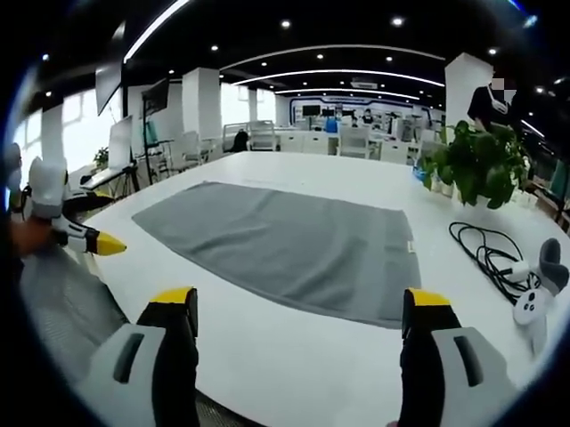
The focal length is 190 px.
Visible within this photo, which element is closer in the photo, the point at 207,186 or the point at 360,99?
the point at 207,186

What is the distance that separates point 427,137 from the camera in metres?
2.394

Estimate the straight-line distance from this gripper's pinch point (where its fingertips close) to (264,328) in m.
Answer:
0.113

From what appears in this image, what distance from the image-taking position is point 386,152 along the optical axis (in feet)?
8.043

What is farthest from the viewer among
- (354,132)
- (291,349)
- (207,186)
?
(354,132)

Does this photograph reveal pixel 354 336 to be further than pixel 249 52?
No

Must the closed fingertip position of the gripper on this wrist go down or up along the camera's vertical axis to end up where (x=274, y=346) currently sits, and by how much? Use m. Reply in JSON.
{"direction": "down", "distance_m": 0.096}

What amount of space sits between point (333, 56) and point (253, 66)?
7.660ft

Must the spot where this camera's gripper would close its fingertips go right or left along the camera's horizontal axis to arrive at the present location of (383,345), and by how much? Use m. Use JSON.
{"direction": "right", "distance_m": 0.089}

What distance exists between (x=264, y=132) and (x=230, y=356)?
3.213 m

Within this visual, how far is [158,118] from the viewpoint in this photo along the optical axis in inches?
136.21

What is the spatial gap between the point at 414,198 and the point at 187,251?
64.5 cm

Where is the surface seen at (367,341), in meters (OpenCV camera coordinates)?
(0.082, 0.151, 0.163)

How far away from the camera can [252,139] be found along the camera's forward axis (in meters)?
3.020

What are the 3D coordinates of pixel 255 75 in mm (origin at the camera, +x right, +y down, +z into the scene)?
(-1297, -4341, 4932)

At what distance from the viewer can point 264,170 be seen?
828 mm

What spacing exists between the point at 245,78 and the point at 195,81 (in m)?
2.117

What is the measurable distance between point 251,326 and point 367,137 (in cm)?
284.5

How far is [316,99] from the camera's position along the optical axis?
19.462 feet

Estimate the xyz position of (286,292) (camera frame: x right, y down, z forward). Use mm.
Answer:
(-12, 115, 238)

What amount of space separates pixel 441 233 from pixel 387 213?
5.96 inches

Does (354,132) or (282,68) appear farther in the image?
(282,68)

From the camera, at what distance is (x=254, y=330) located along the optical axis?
18.2 cm

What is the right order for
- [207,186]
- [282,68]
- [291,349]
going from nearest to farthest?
[291,349]
[207,186]
[282,68]

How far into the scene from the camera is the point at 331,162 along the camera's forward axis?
3.163 ft

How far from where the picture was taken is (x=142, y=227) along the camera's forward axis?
1.231 ft

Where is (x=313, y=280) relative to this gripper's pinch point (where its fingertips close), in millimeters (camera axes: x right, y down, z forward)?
(16, 50, 130)
